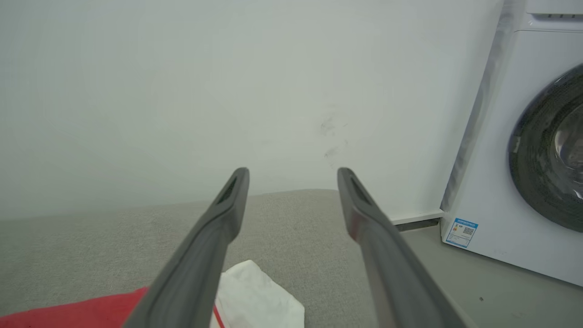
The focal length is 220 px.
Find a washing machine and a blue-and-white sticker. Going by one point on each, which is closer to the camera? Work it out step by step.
Washing machine: at (491, 159), depth ≈ 67.8 cm
Blue-and-white sticker: at (460, 232), depth ≈ 78.5 cm
Depths: 67.8 < 78.5
Closer to the camera: washing machine
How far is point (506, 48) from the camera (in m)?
0.605
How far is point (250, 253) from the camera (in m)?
0.322
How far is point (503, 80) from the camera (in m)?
0.609
